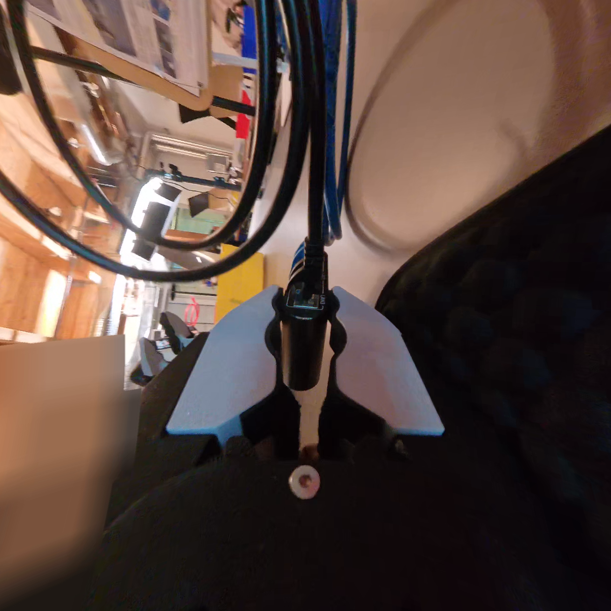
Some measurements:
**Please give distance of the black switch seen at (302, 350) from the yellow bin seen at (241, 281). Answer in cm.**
About 50.1 cm.

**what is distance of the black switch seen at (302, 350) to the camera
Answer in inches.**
The black switch seen at (302, 350) sits about 4.9 in away.

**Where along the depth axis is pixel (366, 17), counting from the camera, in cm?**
Looks like 20.7 cm.

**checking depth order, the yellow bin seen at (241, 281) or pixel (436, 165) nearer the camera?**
Pixel (436, 165) is the nearer one.

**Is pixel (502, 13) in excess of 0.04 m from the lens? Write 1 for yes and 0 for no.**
1

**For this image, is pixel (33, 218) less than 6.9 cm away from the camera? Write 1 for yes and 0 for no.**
0

